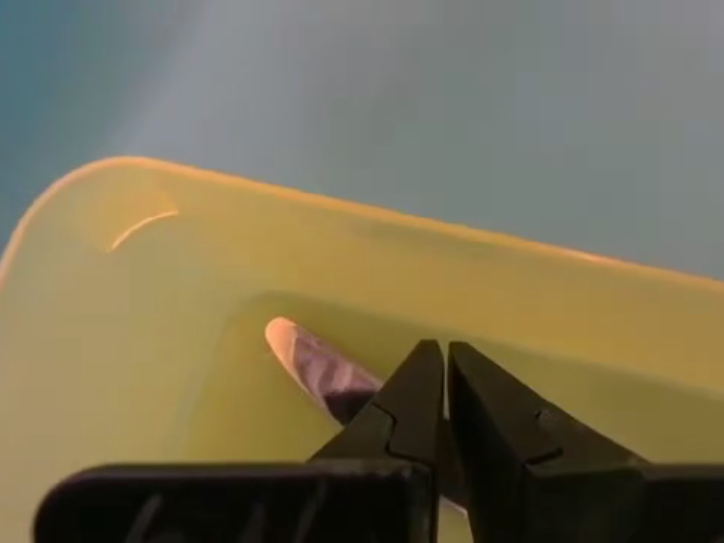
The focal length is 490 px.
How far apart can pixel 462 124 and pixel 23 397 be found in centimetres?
16.4

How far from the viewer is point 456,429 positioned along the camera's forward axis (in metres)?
0.09

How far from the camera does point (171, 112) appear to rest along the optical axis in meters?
0.18

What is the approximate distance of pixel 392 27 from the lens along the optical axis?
0.582ft

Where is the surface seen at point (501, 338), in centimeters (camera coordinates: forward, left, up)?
(14.2, -4.2, -2.0)

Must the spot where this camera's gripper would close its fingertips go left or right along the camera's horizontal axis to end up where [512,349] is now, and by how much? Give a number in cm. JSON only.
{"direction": "right", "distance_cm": 2.6}

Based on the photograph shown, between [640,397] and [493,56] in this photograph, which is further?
[493,56]

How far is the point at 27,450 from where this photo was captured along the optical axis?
0.15 m

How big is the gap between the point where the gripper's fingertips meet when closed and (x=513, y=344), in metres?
0.04

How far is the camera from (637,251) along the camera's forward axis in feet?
0.48

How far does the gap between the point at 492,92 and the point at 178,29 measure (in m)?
0.12

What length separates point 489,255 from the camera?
0.475 feet

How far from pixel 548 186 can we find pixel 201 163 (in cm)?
11.8

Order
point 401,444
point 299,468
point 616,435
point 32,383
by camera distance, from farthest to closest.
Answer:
1. point 32,383
2. point 616,435
3. point 401,444
4. point 299,468

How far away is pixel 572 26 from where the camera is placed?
0.17m

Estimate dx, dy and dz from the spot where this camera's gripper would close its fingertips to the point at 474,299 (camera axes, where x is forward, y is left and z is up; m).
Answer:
(0.036, -0.015, 0.012)

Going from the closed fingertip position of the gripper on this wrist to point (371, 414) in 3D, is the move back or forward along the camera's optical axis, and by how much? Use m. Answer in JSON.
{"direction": "back", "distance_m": 0.038}

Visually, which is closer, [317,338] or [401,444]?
[401,444]

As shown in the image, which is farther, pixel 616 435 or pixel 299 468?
pixel 616 435

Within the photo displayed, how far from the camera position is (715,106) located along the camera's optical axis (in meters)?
0.15

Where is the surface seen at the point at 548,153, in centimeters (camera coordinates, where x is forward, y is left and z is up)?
(15.7, -6.2, 3.9)

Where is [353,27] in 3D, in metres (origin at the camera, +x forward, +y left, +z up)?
(0.180, 0.003, 0.089)

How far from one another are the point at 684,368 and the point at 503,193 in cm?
7.5

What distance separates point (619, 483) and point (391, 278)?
0.11 m

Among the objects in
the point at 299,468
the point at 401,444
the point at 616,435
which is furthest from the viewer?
the point at 616,435

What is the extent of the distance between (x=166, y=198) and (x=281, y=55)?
0.07m

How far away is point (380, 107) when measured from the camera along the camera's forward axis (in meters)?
0.17
